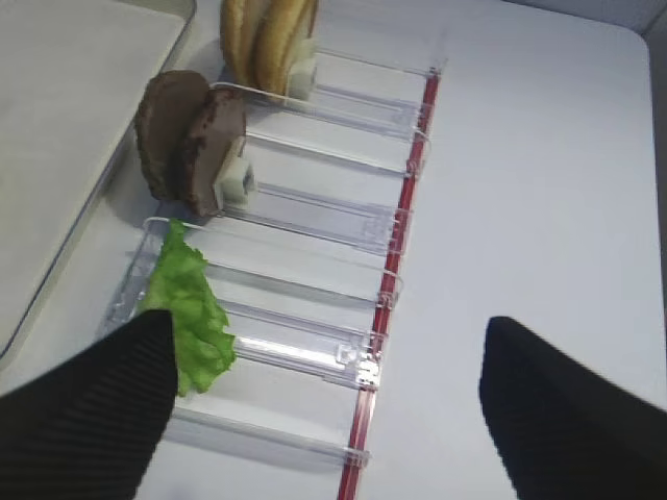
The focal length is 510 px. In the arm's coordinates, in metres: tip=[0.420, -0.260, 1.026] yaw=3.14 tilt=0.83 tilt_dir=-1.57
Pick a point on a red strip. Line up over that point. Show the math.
Red strip: pixel (380, 323)
Spot straight below the gripper: (332, 428)
Offset right in the picture ≈ 0.034 m
Offset up in the picture ≈ 0.070 m
Picture right, in the arm's axes = (cos(yaw), sin(yaw)) = (cos(3.14), sin(3.14)) = (-1.000, 0.002)
Picture up, in the arm's axes = (-sin(yaw), cos(yaw)) = (-0.002, -1.000)
Move = offset right · picture right + offset up · picture up = 0.034 · (-1.000, 0.002) + 0.070 · (-0.002, -1.000) = (-0.034, -0.070) m
Goal = tip + move = (0.420, -0.260) + (-0.034, -0.070) = (0.386, -0.330) m
Length of the move = √((-0.034)² + (-0.070)²) = 0.078 m
Lined up already (within 0.02 m)? 0.078 ≥ 0.02, so no
